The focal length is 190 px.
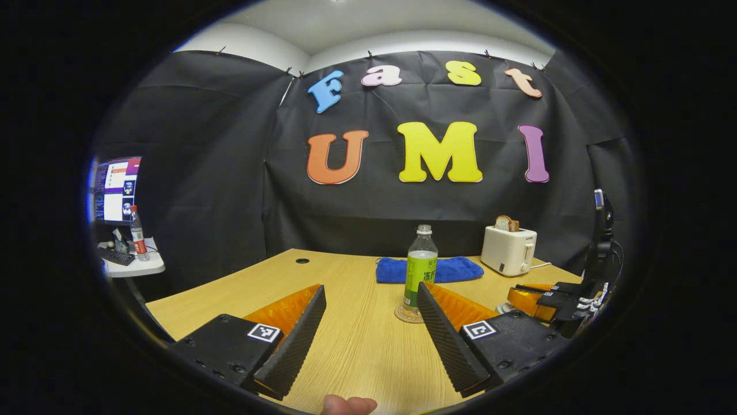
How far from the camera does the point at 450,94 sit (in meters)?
0.65

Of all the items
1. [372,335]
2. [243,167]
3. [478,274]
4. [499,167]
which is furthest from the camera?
[243,167]

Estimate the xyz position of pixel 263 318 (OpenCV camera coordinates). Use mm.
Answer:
(-59, 68, 75)

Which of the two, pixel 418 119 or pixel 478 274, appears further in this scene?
pixel 418 119

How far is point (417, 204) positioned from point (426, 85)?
27.54 inches

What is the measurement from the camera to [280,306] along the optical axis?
3.65 inches

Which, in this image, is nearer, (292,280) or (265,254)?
(292,280)

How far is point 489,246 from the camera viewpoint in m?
0.54

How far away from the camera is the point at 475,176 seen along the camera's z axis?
2.043 feet

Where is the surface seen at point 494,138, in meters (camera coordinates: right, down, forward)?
(0.548, -0.364, 0.601)

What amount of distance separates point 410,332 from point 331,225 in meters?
0.59

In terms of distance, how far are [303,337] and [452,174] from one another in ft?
2.35

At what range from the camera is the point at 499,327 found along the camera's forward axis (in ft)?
0.17

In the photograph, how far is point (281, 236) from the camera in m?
0.83

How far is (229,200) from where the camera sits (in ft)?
2.14

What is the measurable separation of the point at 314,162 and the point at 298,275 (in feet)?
1.86

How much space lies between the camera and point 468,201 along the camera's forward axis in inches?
24.71

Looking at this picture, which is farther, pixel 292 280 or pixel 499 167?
pixel 499 167

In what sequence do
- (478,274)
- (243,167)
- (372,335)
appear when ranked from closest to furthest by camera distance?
(372,335), (478,274), (243,167)

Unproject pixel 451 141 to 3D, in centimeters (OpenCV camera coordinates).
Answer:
(33.7, -32.4, 64.3)

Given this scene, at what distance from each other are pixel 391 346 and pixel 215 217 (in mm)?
822

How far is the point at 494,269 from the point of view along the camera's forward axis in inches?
18.87

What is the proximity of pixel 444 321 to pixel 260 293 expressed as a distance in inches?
17.59
